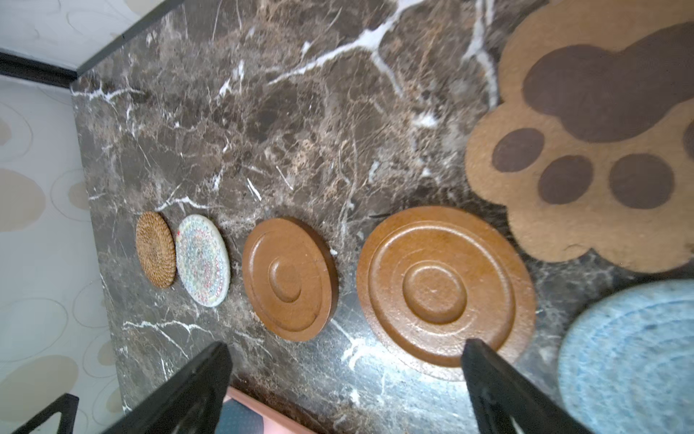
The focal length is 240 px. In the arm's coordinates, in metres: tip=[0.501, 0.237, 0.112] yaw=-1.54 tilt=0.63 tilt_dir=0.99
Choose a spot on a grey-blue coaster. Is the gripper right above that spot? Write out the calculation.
Grey-blue coaster: pixel (627, 345)
Going straight down, the gripper lands at: (407, 279)
Offset right in the picture ≈ 0.108 m
Offset up in the picture ≈ -0.013 m
Picture right, in the arm's axes = (cos(yaw), sin(yaw)) = (cos(-1.54), sin(-1.54)) = (0.031, -1.000)
Picture up, in the arm's axes = (-sin(yaw), cos(yaw)) = (1.000, 0.031)
Move = offset right × picture right + offset up × picture up = 0.108 × (0.031, -1.000) + (-0.013) × (1.000, 0.031) = (-0.010, -0.108) m
New position = tip + move = (0.501, 0.237) + (-0.010, -0.108) = (0.491, 0.129) m
Distance to move = √((-0.010)² + (-0.108)²) = 0.108 m
Lined up (within 0.02 m)? 0.108 ≥ 0.02, so no
